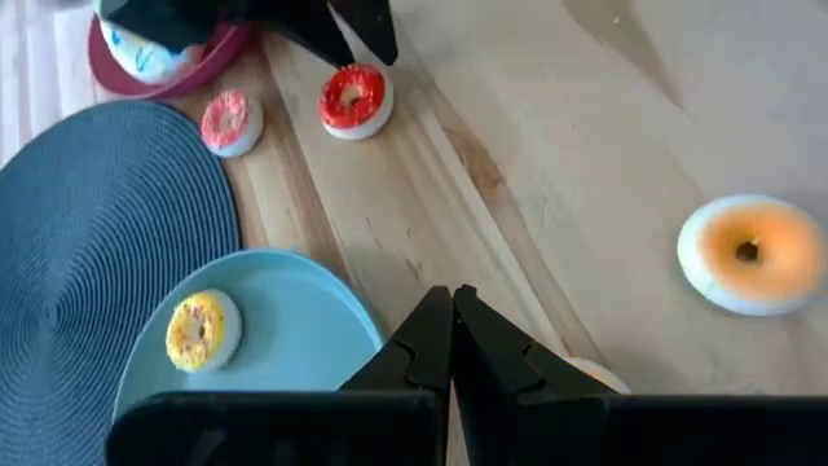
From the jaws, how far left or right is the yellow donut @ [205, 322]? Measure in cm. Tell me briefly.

From here, 13.6 cm left.

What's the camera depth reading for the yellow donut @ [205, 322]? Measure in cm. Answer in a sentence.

I'd say 24.6 cm.

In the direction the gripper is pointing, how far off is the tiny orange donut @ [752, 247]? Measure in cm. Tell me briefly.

About 5.6 cm, forward only.

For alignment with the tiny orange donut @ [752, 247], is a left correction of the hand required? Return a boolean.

false

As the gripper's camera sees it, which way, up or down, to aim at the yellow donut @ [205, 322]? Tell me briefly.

Needs to go down.

